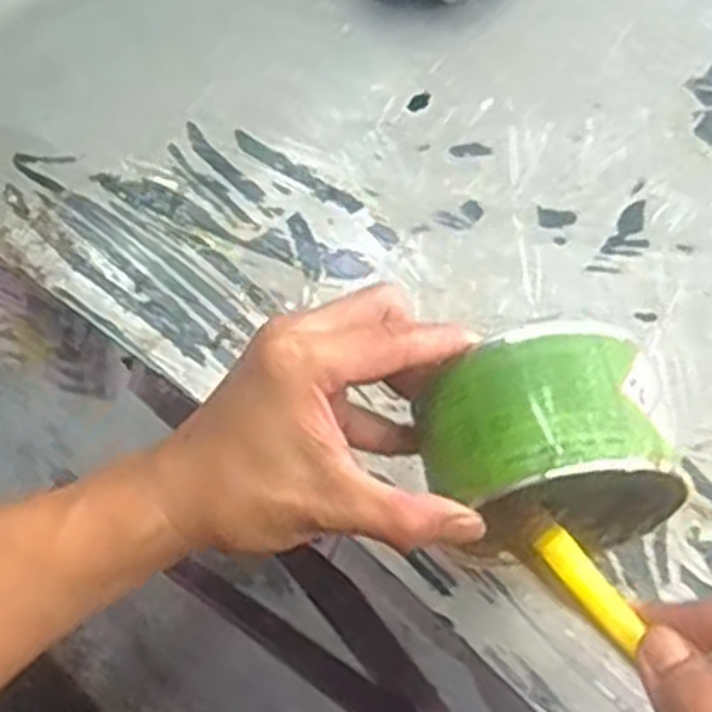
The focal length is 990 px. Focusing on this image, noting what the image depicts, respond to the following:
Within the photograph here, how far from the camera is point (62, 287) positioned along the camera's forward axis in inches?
22.10

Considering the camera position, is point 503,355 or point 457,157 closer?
point 503,355

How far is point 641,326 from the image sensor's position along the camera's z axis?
1.839 ft

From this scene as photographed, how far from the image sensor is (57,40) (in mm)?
642

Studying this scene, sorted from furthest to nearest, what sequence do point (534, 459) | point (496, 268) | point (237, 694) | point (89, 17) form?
point (237, 694), point (89, 17), point (496, 268), point (534, 459)

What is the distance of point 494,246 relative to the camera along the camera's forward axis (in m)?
0.577

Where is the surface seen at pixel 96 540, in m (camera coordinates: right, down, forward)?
(-0.099, 0.070, 0.376)

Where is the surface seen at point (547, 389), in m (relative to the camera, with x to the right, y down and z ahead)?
(0.071, 0.012, 0.374)

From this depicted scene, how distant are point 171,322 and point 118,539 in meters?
0.198

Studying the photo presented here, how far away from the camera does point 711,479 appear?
525mm

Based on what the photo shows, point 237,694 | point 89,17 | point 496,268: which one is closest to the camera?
point 496,268

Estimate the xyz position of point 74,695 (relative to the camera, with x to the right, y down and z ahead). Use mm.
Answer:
(-378, 454, 1320)

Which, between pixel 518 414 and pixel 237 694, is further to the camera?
pixel 237 694

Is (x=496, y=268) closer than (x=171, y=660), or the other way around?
(x=496, y=268)

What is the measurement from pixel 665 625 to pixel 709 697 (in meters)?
0.033

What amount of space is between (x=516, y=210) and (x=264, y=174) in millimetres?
152

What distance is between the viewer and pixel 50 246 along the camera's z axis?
574 millimetres

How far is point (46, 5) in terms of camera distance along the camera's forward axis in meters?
0.654

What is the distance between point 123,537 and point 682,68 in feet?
1.550

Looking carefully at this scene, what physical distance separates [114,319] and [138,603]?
35.67 inches

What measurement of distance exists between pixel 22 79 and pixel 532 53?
0.327 m

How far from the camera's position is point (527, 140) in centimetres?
61.2

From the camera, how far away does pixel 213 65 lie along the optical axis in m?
0.632
